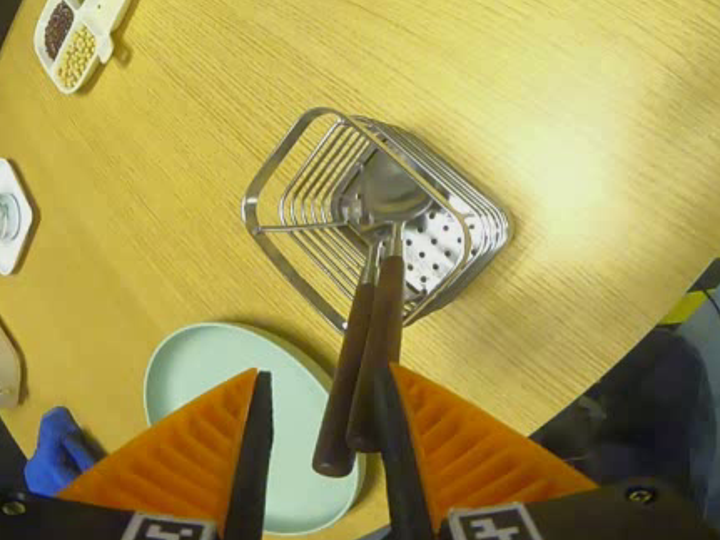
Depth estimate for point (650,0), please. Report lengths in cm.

Somewhere near 23.0 cm.

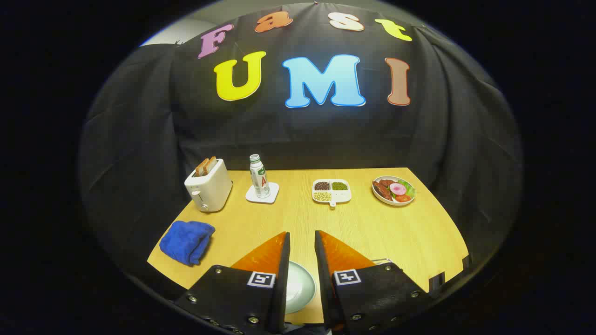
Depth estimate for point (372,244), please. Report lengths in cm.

Somewhere near 30.1 cm.

